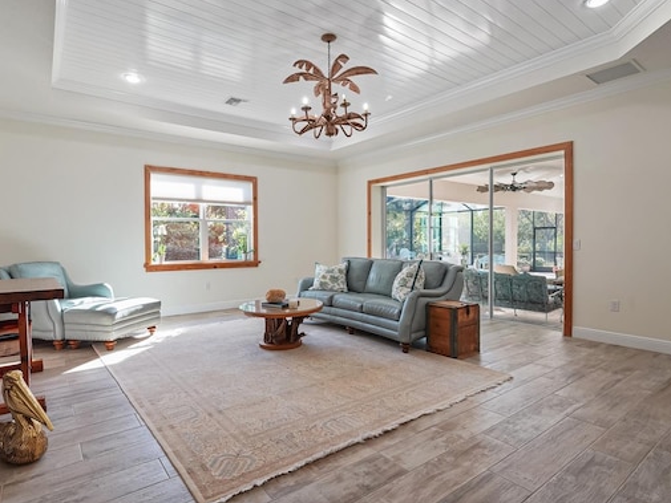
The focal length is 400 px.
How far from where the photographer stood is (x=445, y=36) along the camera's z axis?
12.0 ft

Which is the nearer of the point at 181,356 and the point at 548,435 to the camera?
the point at 548,435

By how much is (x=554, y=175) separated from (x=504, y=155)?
0.78m

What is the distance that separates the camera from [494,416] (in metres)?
2.66

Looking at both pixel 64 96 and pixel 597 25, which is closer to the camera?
pixel 597 25

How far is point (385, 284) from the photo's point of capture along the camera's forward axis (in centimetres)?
510

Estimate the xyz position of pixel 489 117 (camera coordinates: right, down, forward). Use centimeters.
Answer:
(210, -183, 541)

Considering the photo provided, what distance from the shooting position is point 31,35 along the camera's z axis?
3.18m

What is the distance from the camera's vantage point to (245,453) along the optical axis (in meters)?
2.20

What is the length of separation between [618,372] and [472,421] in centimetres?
184

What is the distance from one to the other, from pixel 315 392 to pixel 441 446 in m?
1.09

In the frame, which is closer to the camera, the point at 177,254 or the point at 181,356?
the point at 181,356

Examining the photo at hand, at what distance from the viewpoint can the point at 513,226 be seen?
19.0 feet

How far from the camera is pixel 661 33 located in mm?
3269

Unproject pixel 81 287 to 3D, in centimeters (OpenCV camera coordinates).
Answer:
(-321, 45, 497)

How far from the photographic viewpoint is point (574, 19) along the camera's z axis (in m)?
3.43

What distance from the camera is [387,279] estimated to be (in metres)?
5.11

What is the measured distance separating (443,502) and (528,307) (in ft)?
14.5

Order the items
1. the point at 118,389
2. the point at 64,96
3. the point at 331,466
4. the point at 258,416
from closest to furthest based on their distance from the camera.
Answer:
the point at 331,466
the point at 258,416
the point at 118,389
the point at 64,96

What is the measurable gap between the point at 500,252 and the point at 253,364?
4.01 m

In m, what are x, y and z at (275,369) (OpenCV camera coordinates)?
(-0.54, 1.07, 3.59)

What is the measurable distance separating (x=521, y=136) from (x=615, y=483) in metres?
4.39

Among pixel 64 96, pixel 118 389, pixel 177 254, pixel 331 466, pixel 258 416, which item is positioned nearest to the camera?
pixel 331 466
